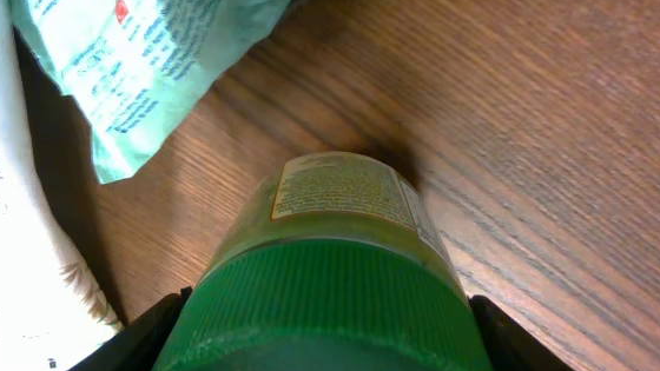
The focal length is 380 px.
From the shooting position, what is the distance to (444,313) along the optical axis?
0.064m

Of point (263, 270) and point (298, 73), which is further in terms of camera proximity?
point (298, 73)

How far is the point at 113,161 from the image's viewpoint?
0.389 feet

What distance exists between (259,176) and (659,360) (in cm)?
17.2

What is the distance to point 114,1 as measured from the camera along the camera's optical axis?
0.093 metres

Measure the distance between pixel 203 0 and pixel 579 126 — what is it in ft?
0.391

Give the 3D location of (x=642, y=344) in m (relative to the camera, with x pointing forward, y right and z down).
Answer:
(0.152, 0.122, 0.062)

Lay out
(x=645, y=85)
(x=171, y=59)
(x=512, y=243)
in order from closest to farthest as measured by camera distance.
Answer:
(x=171, y=59), (x=645, y=85), (x=512, y=243)

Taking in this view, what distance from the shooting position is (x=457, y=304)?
7.0 cm

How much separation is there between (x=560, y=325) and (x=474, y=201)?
0.065 meters

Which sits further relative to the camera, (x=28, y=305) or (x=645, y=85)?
(x=28, y=305)

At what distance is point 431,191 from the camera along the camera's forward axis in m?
0.139

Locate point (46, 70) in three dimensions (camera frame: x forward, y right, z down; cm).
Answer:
(11.2, -8.6, -3.5)

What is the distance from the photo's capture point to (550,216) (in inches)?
5.40

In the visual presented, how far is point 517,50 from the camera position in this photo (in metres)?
0.118

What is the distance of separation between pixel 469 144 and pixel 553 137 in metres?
0.026

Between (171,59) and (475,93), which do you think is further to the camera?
(475,93)

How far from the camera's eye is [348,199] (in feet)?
0.279

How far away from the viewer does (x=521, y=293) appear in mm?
151

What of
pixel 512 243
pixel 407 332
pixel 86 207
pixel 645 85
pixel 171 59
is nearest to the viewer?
pixel 407 332

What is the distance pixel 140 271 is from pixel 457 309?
0.500 feet

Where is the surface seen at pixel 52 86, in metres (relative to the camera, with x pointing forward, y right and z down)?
(0.143, -0.107, -0.038)

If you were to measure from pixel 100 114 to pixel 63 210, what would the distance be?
84 mm
